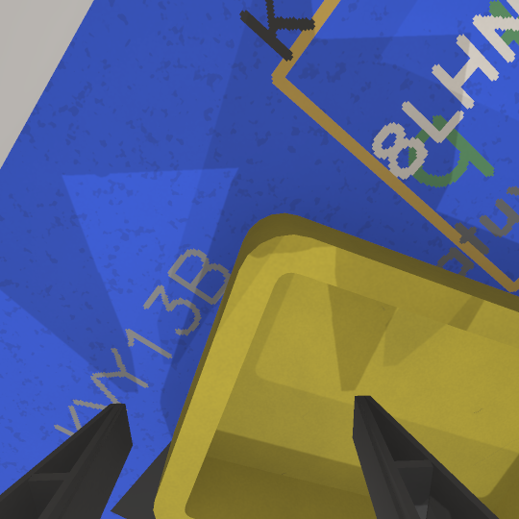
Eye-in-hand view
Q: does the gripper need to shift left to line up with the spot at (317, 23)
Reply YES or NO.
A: NO.
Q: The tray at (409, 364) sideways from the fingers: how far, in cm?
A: About 4.9 cm right, I think.
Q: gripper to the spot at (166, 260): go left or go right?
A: left
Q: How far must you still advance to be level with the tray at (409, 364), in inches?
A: Roughly 0.4 in.
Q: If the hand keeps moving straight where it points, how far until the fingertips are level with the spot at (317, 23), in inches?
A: I'd say 0.5 in.
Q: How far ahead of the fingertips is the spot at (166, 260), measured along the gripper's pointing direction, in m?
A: Roughly 0.012 m ahead of the tips.
